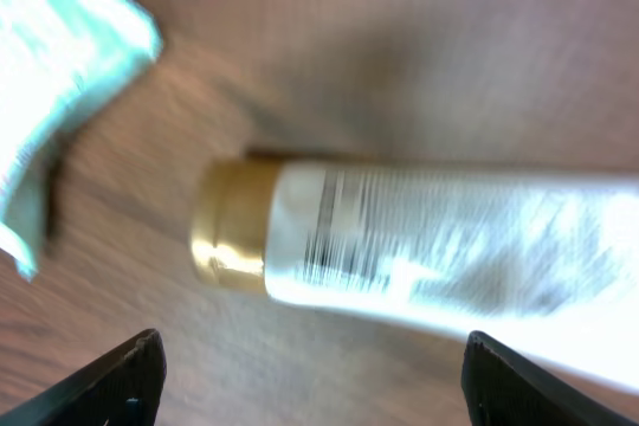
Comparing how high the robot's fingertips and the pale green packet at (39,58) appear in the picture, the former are lower.
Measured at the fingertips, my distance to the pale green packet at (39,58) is 13 cm.
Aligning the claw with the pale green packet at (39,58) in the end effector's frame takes 9 cm left and 6 cm up.
